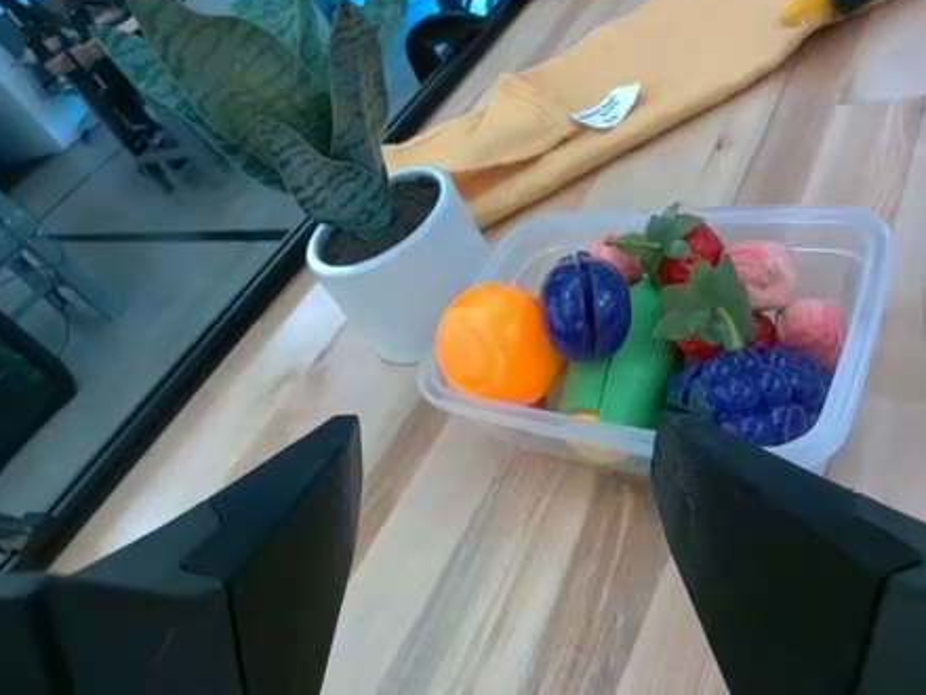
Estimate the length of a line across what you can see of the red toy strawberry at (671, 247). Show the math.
True size ≈ 2.9 cm
Opposite edges: (645, 266), (706, 225)
Size in pixels = √((706 - 645)² + (266 - 225)²) = 73 px
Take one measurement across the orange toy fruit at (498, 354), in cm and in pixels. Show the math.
True size ≈ 4.8 cm
Opposite edges: (491, 399), (510, 285)
Size in pixels = √((510 - 491)² + (399 - 285)²) = 116 px
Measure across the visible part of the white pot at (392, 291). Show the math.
True size ≈ 9.0 cm
Opposite edges: (343, 313), (471, 216)
Size in pixels = √((471 - 343)² + (313 - 216)²) = 161 px
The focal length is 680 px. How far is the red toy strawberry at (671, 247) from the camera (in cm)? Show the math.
Depth = focal length · true size / size in pixels = 680 · 2.9 / 73 = 27.0 cm
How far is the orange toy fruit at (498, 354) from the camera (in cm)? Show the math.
Depth = focal length · true size / size in pixels = 680 · 4.8 / 116 = 28.1 cm
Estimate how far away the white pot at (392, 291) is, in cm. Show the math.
Depth = focal length · true size / size in pixels = 680 · 9.0 / 161 = 38.0 cm
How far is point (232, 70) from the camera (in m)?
0.284
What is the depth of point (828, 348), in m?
0.257
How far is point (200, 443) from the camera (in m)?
0.449
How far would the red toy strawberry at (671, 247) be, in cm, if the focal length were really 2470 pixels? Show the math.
Depth = focal length · true size / size in pixels = 2470 · 2.9 / 73 = 98.1 cm
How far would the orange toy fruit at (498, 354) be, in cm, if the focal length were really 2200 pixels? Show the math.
Depth = focal length · true size / size in pixels = 2200 · 4.8 / 116 = 91.0 cm
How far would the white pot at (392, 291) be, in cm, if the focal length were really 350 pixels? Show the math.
Depth = focal length · true size / size in pixels = 350 · 9.0 / 161 = 19.6 cm
